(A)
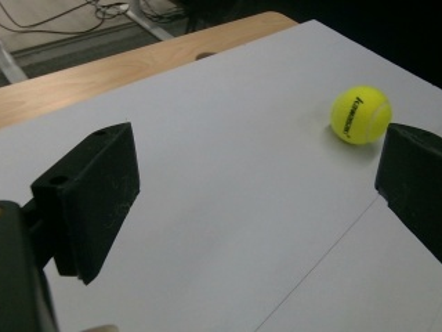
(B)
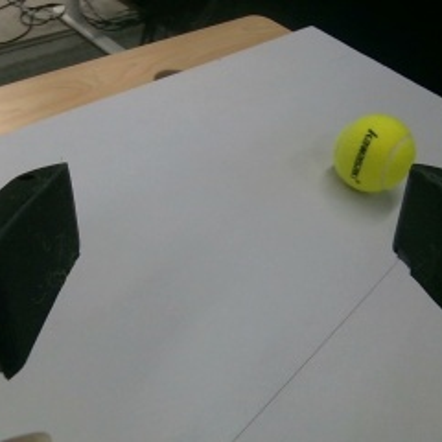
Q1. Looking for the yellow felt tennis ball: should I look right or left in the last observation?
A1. right

